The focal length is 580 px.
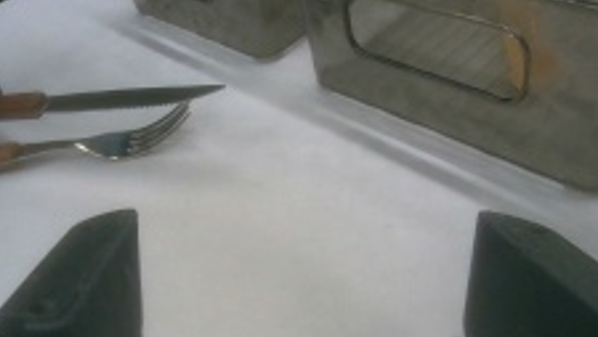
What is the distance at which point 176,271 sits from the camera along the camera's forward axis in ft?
0.770

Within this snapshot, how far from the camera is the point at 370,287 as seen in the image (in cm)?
21.3

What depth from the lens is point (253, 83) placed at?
1.064 feet

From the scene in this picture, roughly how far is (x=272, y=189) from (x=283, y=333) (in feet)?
0.244

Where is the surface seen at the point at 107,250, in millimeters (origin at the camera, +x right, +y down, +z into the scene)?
(-28, 12, 81)

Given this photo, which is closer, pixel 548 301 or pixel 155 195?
pixel 548 301

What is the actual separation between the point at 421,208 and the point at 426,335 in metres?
0.058

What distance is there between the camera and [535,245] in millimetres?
88

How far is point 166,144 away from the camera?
0.984 ft

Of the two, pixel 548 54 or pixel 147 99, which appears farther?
pixel 147 99

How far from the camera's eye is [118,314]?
0.082 meters

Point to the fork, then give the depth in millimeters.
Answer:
(27, 149), 307 millimeters

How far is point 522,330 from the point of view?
0.281 ft

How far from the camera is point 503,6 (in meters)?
0.200

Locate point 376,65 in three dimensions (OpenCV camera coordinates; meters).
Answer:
(0.034, -0.046, 0.265)

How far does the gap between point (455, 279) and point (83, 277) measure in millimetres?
162

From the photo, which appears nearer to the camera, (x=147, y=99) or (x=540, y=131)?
(x=540, y=131)

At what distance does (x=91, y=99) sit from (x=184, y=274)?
134mm
